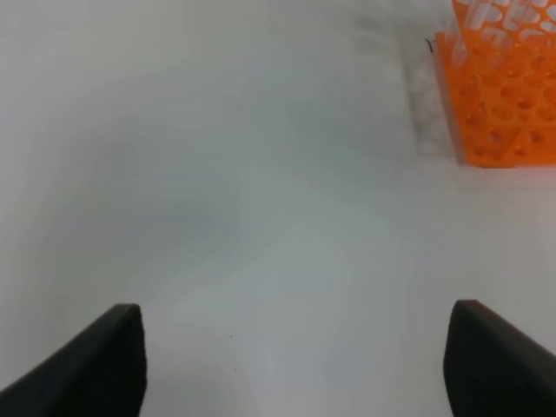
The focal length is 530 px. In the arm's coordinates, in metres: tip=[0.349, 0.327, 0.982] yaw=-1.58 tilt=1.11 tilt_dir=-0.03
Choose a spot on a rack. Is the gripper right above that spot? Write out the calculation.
Rack: at (499, 96)
Spot straight below the gripper: below the picture
Error right in the picture: about 0.187 m
Error up in the picture: about 0.304 m
Picture right, in the arm's axes = (cos(yaw), sin(yaw)) = (cos(-1.58), sin(-1.58)) = (-0.009, -1.000)
Picture up, in the arm's axes = (-sin(yaw), cos(yaw)) = (1.000, -0.009)
Move = error right * picture right + error up * picture up = 0.187 * (-0.009, -1.000) + 0.304 * (1.000, -0.009) = (0.302, -0.190) m
Target = tip + move = (0.349, 0.327) + (0.302, -0.190) = (0.651, 0.137) m
Length of the move = sqrt(0.302^2 + (-0.190)^2) = 0.357 m
Lined up (within 0.02 m)? 0.357 >= 0.02, so no
